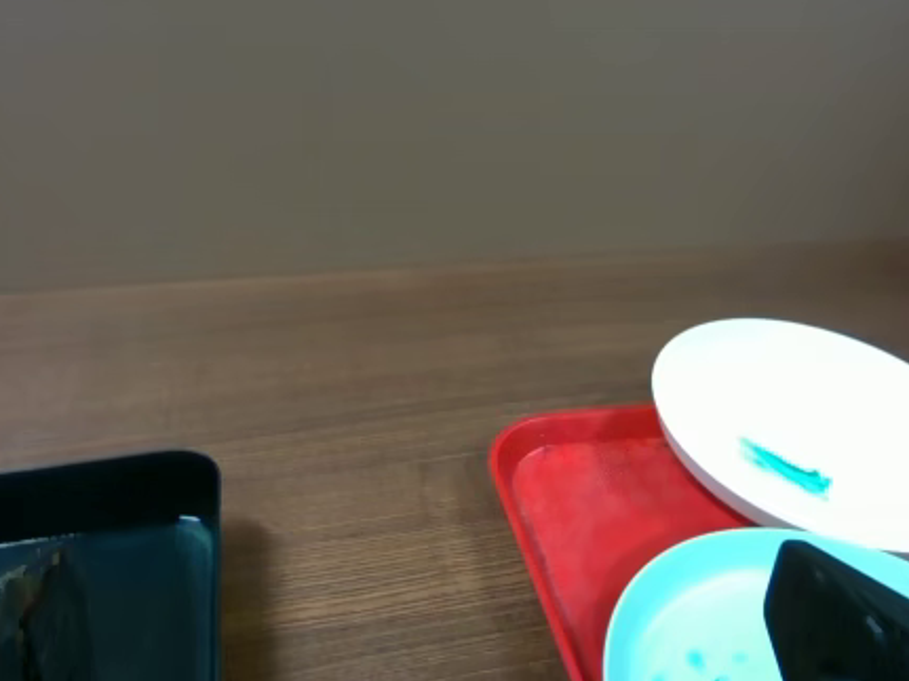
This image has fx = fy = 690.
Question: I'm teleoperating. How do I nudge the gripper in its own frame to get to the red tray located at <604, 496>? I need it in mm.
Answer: 93mm right; 164mm down; 220mm forward

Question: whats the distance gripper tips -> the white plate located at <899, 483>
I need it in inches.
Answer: approx. 15.1in

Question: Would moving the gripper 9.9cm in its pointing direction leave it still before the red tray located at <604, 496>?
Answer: yes

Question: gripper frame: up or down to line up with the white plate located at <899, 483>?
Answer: down

